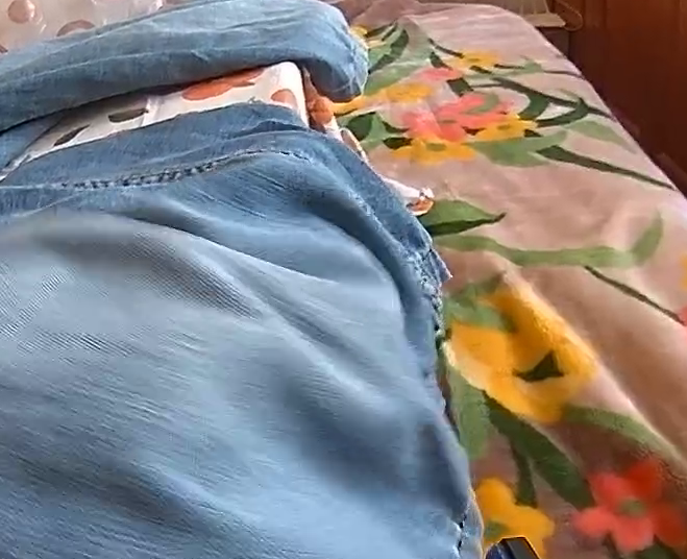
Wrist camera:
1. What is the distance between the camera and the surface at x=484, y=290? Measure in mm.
I'd say 579 mm.
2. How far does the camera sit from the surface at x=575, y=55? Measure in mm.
Somewhere near 1939 mm.
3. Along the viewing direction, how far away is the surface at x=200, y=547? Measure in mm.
99 mm or so.
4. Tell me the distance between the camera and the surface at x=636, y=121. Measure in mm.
The surface at x=636, y=121 sits about 1650 mm away.
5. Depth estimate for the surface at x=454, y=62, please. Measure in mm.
That's 1100 mm.
